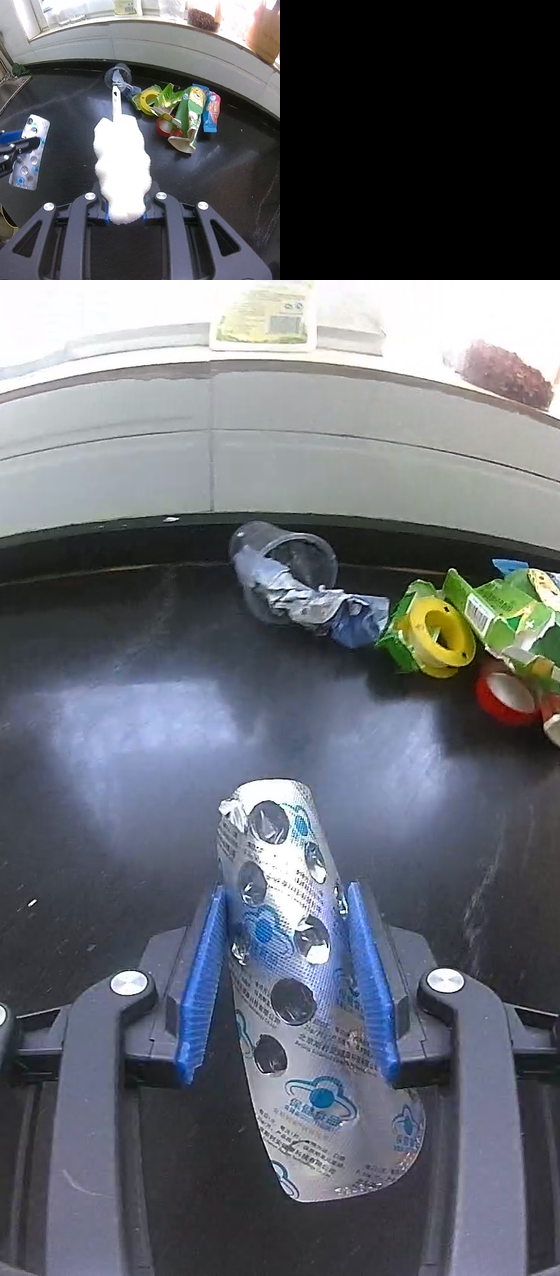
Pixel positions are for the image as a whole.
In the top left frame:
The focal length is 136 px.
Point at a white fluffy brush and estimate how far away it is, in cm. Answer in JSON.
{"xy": [122, 165], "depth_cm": 8.3}
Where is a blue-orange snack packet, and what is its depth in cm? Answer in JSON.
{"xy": [211, 112], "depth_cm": 23.8}
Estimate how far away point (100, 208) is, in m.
0.072
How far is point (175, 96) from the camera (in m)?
0.248
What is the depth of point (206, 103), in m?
0.248
